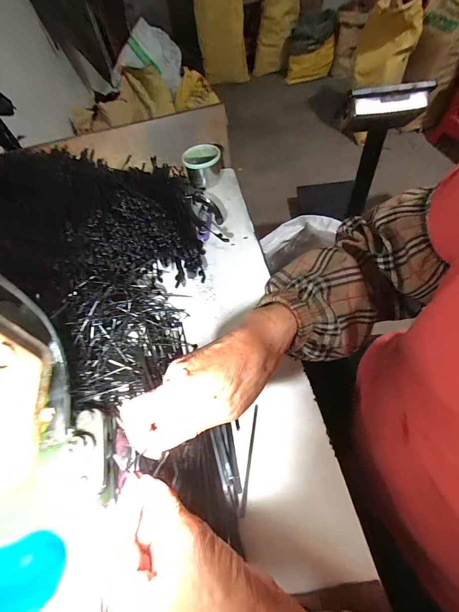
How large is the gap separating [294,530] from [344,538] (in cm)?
4.1

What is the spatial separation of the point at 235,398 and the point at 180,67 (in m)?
2.695

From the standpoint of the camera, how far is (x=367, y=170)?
3.456ft

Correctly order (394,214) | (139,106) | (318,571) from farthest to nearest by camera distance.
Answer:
(139,106), (394,214), (318,571)

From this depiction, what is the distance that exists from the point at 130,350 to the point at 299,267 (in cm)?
23.1

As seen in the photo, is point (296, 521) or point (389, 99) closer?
point (296, 521)

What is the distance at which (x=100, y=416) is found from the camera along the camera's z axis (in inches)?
11.67

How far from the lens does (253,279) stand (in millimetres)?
417

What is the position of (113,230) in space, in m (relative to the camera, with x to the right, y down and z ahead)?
(-0.158, -0.102, 0.395)

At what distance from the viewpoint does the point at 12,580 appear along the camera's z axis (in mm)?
88

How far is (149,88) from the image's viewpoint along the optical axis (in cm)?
180.2

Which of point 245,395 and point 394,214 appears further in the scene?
point 394,214

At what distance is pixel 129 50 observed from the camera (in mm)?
1821

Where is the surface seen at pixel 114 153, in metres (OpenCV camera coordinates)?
(-0.211, -0.282, 0.534)

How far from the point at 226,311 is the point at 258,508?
21.9cm

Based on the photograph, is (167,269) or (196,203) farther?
(196,203)

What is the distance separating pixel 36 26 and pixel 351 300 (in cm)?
191.0

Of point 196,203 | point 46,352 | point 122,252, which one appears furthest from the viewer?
point 196,203

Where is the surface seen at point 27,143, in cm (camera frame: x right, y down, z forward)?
(-49.9, -40.3, 71.7)

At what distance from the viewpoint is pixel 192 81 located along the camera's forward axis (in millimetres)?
2103

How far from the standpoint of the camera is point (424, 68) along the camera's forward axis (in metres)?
2.005

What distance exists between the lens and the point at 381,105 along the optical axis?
2.718 ft

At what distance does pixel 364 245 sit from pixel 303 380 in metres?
0.156
